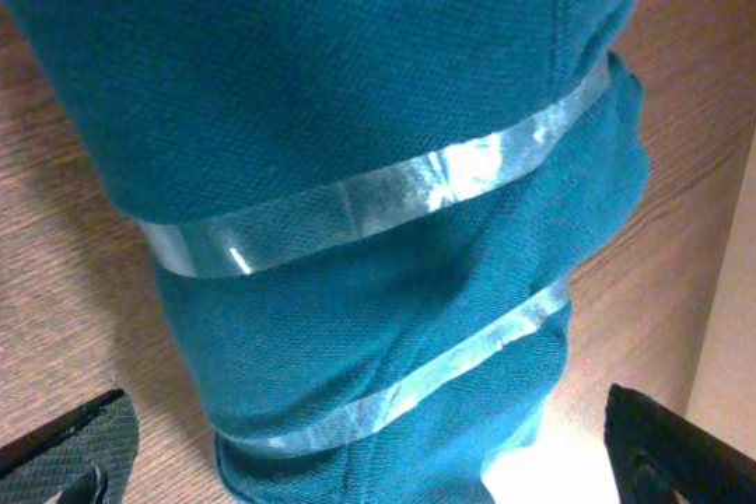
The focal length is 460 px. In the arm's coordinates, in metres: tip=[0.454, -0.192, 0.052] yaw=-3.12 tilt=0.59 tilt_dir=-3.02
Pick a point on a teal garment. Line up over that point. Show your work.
Teal garment: pixel (240, 102)
Spot straight below the gripper: (328, 392)
Offset right in the image ~ -0.016 m
Offset up in the image ~ 0.062 m
Image right, in the arm's axes = (cos(yaw), sin(yaw)) = (cos(-3.12), sin(-3.12)) = (-1.000, -0.022)
Image up, in the arm's axes = (-sin(yaw), cos(yaw)) = (0.022, -1.000)
Move = offset right * image right + offset up * image up = -0.016 * (-1.000, -0.022) + 0.062 * (0.022, -1.000) = (0.017, -0.062) m
New position = tip + move = (0.454, -0.192) + (0.017, -0.062) = (0.471, -0.254) m
Length of the move = sqrt(0.017**2 + (-0.062)**2) = 0.064 m
Already lined up (within 0.02 m)? 0.064 >= 0.02, so no
